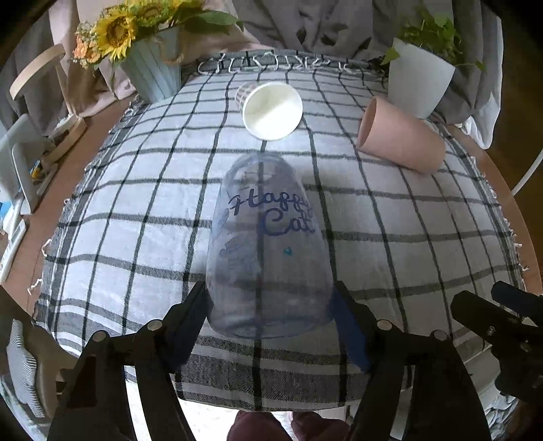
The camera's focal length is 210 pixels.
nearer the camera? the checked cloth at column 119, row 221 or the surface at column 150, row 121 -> checked cloth at column 119, row 221
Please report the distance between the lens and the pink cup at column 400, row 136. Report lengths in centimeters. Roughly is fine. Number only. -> 18
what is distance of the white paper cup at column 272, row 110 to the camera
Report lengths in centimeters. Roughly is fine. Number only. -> 21
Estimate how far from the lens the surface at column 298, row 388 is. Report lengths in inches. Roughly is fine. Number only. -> 5
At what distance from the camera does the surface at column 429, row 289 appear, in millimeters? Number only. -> 145
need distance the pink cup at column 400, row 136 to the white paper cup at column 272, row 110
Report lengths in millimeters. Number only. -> 150
